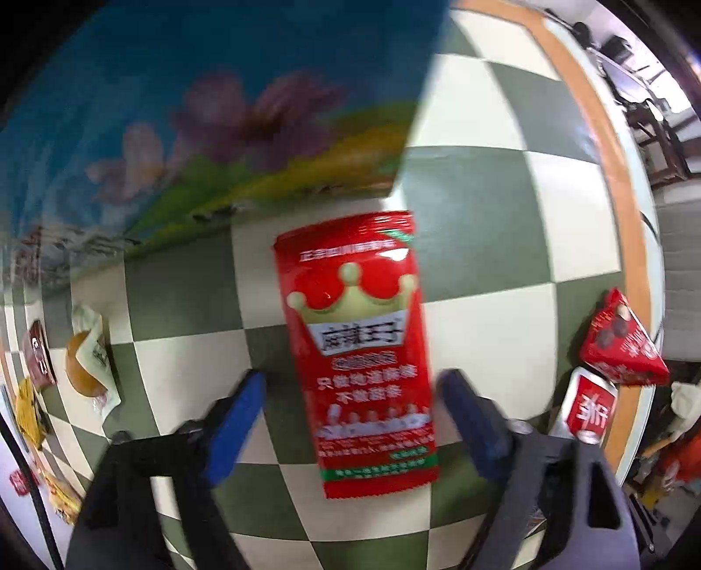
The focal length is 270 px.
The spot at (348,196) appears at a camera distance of 4 inches.
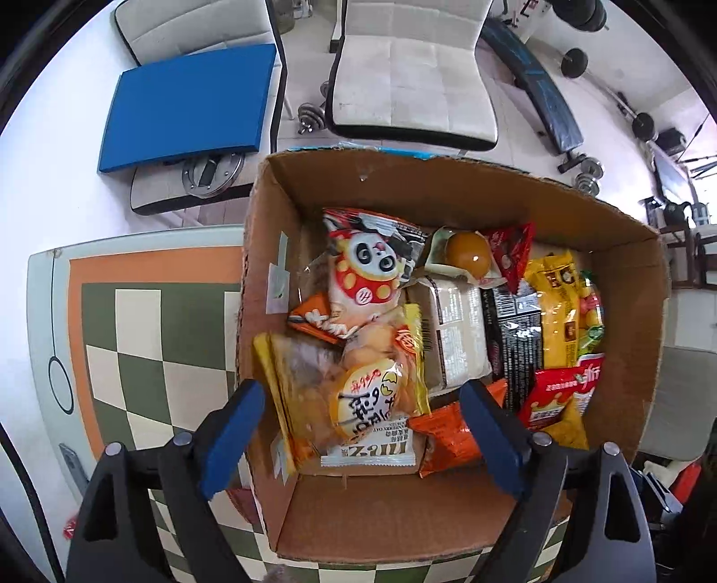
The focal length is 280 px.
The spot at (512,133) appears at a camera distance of 38 inches.
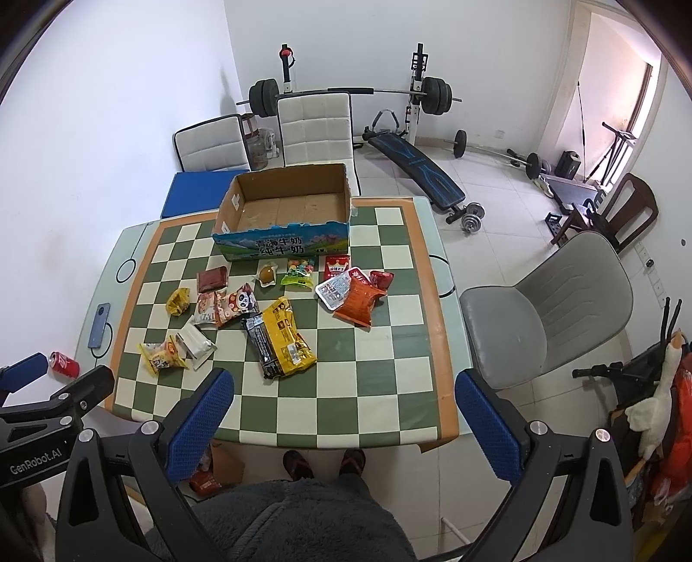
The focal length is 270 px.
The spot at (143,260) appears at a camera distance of 24 inches.
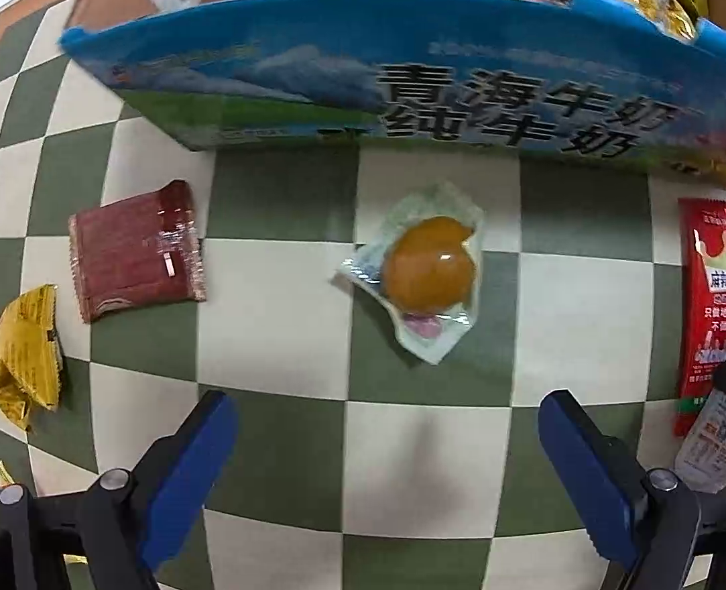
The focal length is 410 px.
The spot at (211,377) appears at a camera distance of 8 inches.
